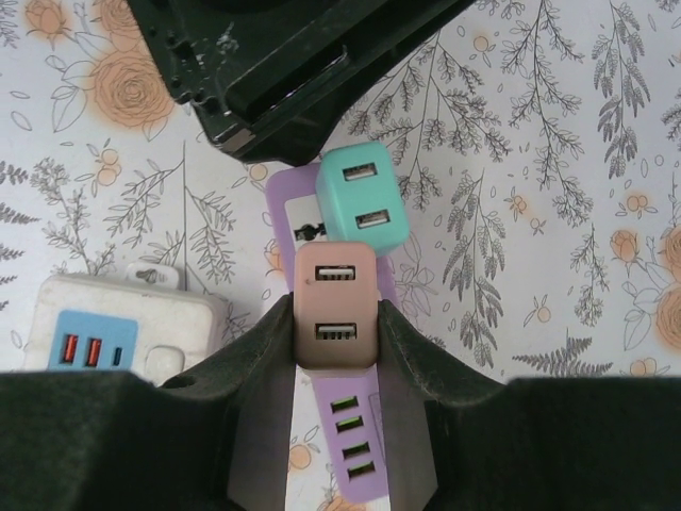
please estimate depth for point x=545, y=314
I need it in meters. Digits only. 0.238
Need to know if point x=352, y=155 is further from the camera than point x=433, y=85. Answer yes or no. no
Kindly provide the distance between point x=245, y=200 and point x=528, y=240. I need it in meters. Digits only. 0.161
What is the direct line distance between point x=13, y=220 and point x=433, y=85? I need it in meters. Digits only. 0.233
Find the distance between point x=245, y=200 and the camera. I need it in meters. Digits only. 0.222
Depth of point x=493, y=180 from the viewer? I need it in meters. Digits only. 0.239
